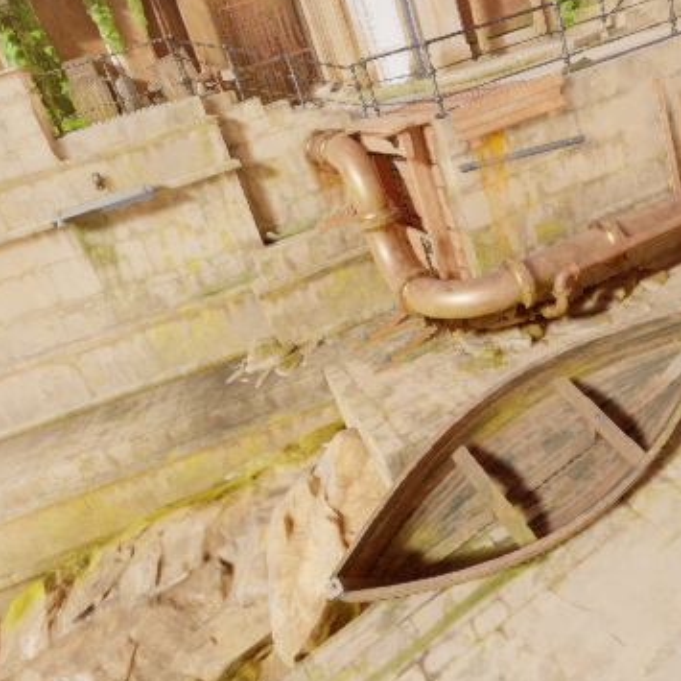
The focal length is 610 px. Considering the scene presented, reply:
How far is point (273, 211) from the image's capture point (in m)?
11.2

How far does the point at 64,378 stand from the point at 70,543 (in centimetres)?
274

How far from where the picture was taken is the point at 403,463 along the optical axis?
7594mm

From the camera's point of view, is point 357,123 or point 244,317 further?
point 244,317

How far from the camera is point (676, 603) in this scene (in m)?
5.81

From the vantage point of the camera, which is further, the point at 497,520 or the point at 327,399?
the point at 327,399

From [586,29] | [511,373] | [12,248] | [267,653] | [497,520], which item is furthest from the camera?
[586,29]

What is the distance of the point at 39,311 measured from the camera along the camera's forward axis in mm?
11143

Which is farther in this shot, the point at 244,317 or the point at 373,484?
the point at 244,317

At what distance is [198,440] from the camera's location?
1020cm

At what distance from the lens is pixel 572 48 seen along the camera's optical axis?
35.8ft

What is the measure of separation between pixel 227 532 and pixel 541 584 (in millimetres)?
4811

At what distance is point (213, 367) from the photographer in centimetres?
1153

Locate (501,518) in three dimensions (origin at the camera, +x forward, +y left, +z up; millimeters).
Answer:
(7011, -1822, -1941)

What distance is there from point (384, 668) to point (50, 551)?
620cm

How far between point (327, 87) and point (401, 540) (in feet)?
44.2

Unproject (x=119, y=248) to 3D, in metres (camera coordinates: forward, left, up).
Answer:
(10.86, 3.77, 1.66)

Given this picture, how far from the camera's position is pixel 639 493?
686 cm

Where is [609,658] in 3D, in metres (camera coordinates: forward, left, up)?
(5.76, -2.45, -2.83)

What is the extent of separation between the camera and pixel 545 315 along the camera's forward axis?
27.2ft

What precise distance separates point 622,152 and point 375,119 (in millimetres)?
3819

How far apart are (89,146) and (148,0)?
6.66 meters

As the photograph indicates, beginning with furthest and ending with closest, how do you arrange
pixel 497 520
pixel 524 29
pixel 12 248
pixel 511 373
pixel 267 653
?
pixel 524 29
pixel 12 248
pixel 267 653
pixel 511 373
pixel 497 520
